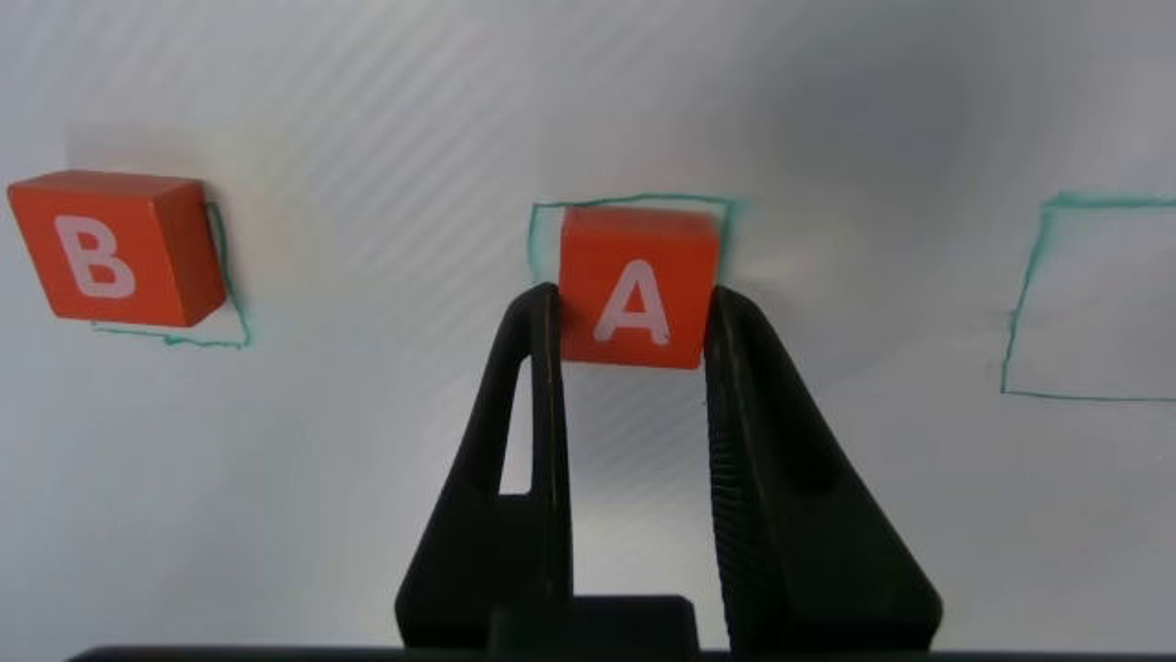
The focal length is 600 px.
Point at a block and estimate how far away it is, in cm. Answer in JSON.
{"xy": [116, 232], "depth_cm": 11.8}
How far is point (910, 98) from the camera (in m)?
0.113
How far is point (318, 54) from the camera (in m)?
0.115
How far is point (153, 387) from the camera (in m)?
0.154
